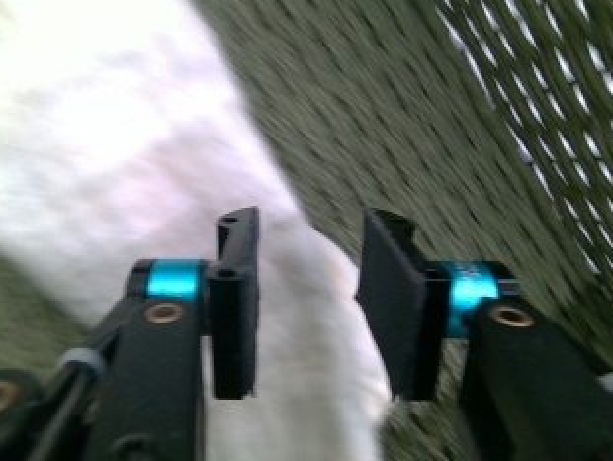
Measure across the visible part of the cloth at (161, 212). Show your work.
Actual span ≈ 9.2 cm
Endpoints: (39, 288), (267, 148)
Apparent span = √((267 − 39)² + (288 − 148)²) = 268 px
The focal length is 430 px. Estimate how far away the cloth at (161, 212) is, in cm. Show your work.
Distance = focal length × actual span ÷ apparent span = 430 × 9.2 ÷ 268 = 14.8 cm
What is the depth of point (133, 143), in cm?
14.8
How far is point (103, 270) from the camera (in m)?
0.147
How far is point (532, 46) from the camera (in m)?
0.134
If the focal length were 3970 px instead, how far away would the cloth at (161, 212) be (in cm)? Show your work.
Distance = focal length × actual span ÷ apparent span = 3970 × 9.2 ÷ 268 = 136.3 cm
